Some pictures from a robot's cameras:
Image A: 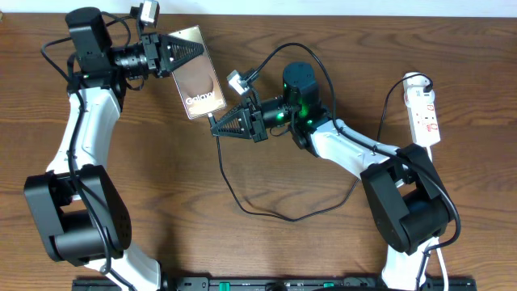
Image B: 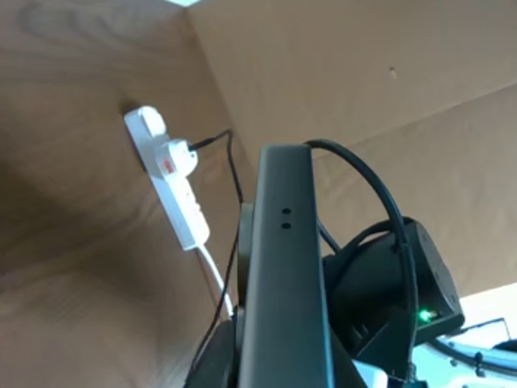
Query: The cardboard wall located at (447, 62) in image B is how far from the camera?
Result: 35.6 inches.
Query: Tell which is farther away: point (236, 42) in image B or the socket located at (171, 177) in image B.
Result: Point (236, 42) in image B.
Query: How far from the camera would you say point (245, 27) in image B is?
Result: 39.6 inches.
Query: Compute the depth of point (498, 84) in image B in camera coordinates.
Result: 35.1 inches.
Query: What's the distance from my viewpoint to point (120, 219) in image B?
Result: 22.3 inches.
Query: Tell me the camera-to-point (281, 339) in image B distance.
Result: 3.1 inches.
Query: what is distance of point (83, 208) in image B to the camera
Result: 20.3 inches.
